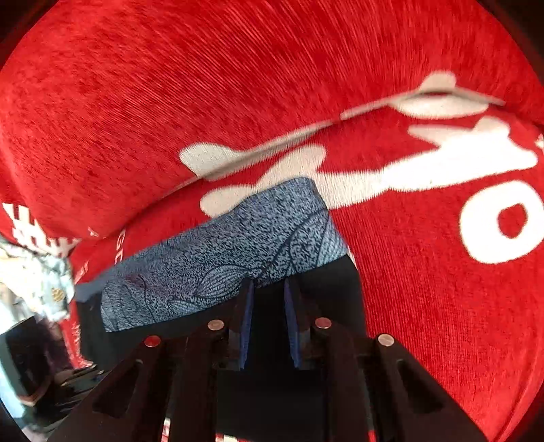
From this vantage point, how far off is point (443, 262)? That's 10.8cm.
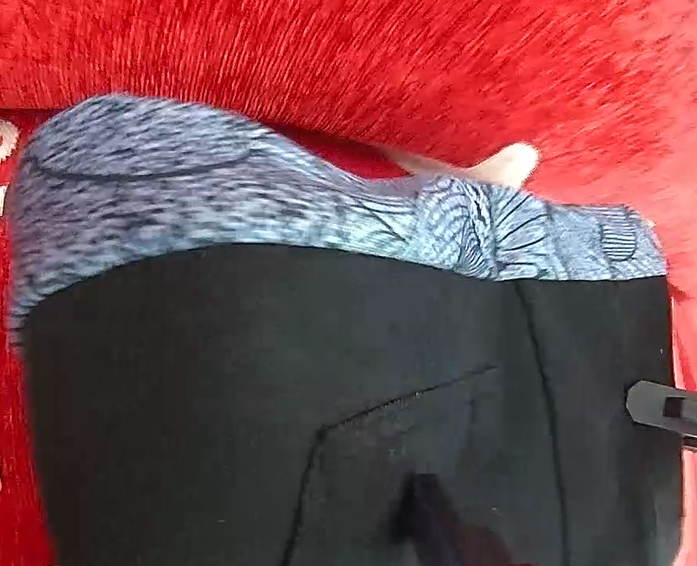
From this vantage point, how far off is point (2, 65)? That's 13.4cm.
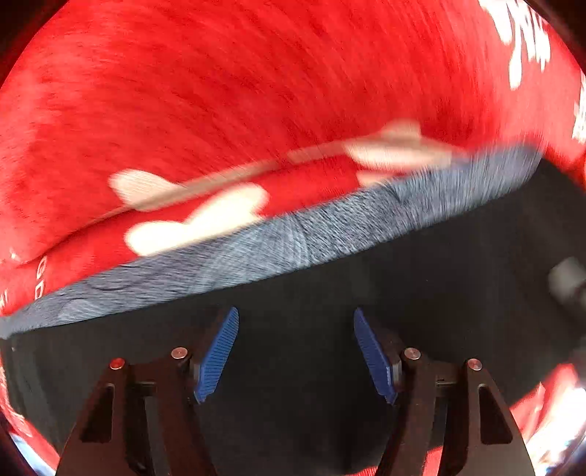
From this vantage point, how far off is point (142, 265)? That's 14.3cm.
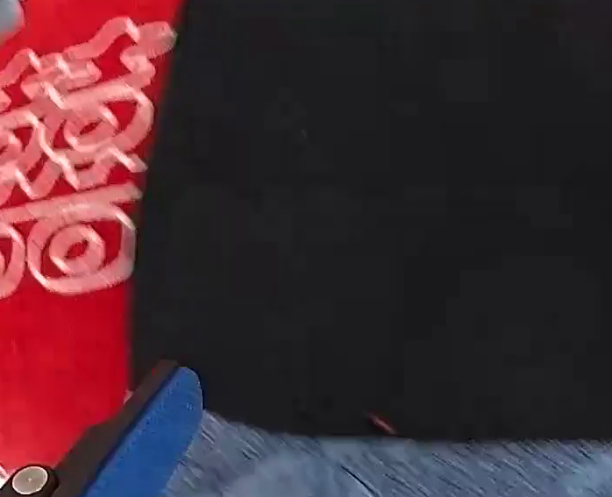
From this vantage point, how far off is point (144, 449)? That's 9.6cm.
